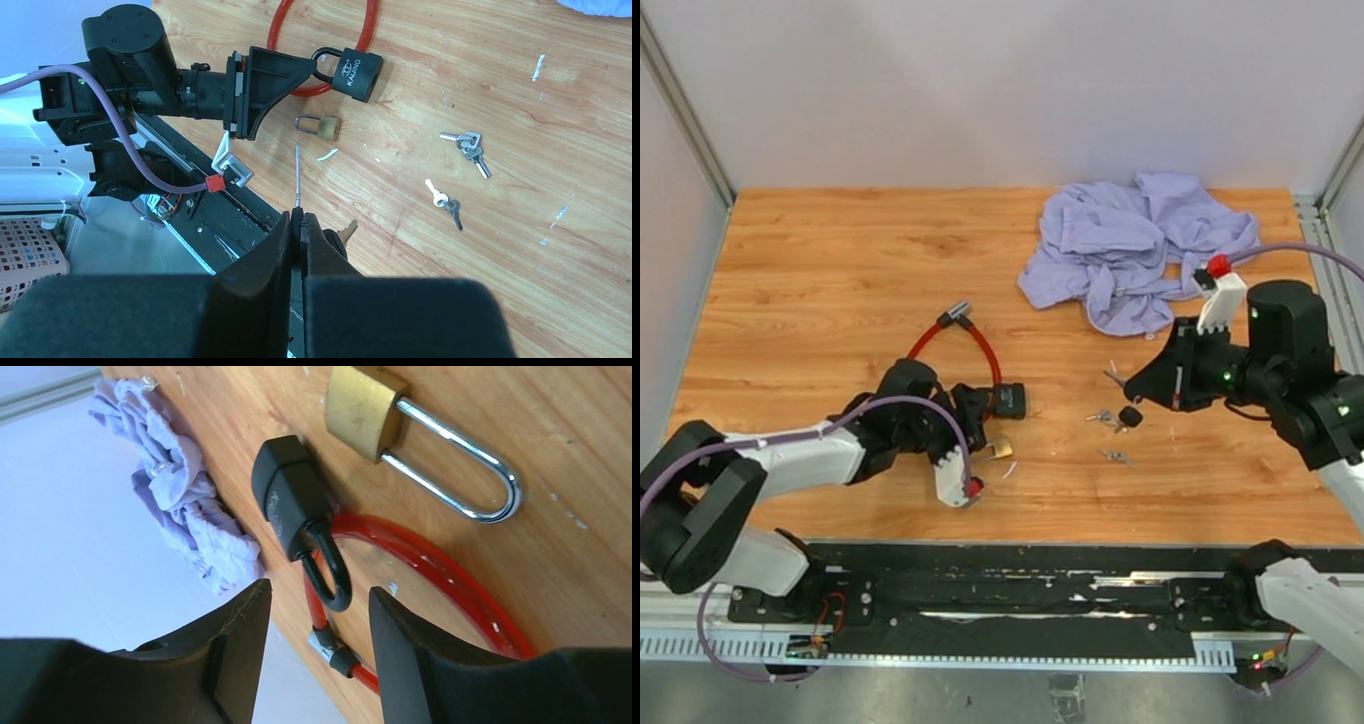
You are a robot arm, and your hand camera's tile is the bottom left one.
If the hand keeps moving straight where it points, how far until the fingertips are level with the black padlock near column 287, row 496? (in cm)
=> The black padlock near column 287, row 496 is 3.7 cm ahead.
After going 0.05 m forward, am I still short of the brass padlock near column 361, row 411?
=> Nope.
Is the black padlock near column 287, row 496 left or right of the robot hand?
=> Easy: left.
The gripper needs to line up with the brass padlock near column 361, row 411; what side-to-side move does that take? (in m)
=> 0.014 m to the right, roughly.
